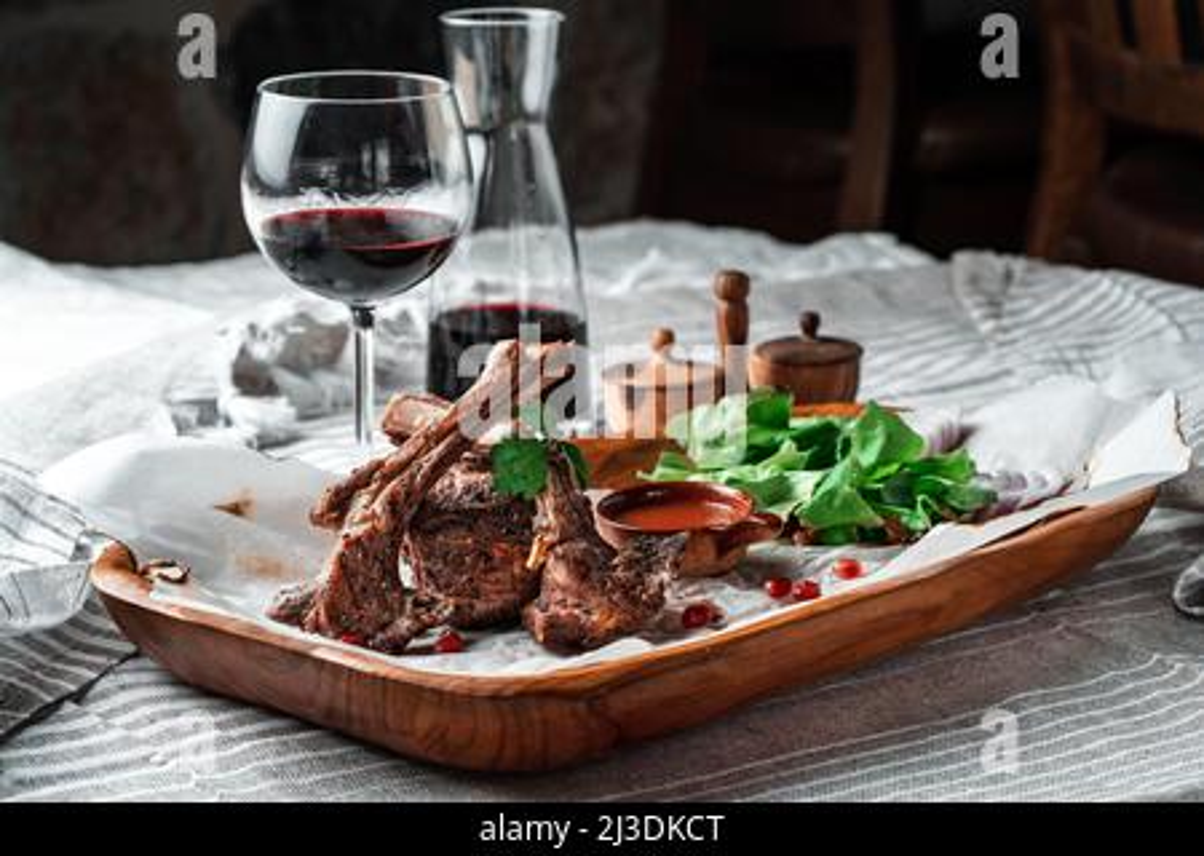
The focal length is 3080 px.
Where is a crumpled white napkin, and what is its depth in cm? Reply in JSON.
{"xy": [290, 370], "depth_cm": 145.6}
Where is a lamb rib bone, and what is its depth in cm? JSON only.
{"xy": [394, 506], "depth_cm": 111.2}
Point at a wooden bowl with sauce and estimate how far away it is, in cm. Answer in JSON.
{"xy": [691, 517], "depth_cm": 119.6}
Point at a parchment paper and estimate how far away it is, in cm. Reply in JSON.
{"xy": [292, 547], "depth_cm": 118.7}
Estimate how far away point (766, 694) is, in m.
1.08
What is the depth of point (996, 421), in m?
1.32
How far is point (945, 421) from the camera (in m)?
1.32
